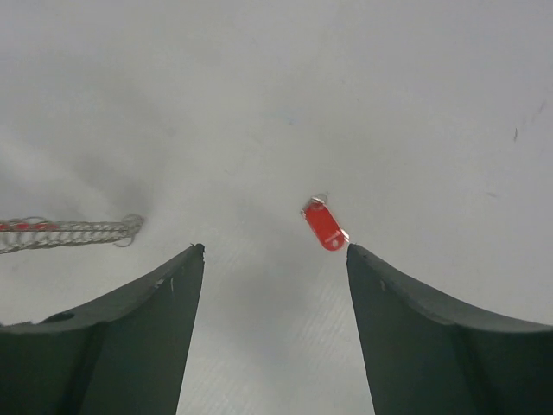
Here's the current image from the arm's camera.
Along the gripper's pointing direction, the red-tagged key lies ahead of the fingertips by 10.7 centimeters.
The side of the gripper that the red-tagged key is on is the right.
